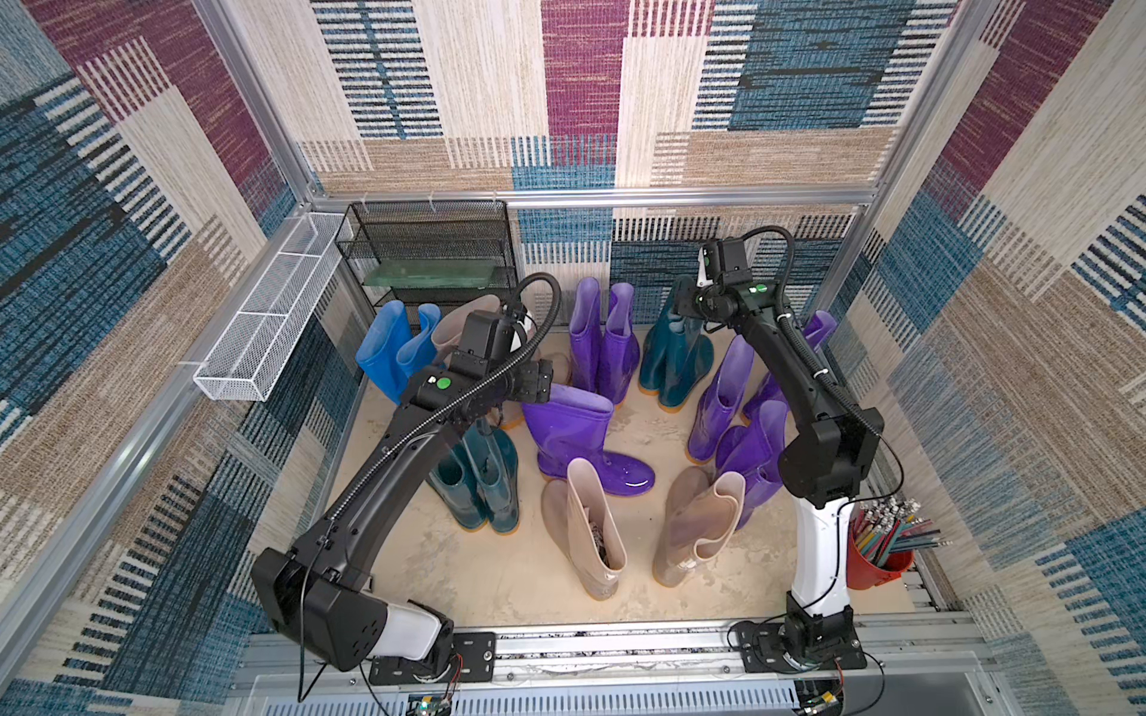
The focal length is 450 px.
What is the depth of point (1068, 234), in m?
0.607
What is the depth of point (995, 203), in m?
0.711
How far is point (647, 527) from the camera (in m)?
0.909
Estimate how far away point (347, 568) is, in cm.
40.5
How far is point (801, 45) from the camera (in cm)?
76.2
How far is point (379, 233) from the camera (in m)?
1.036
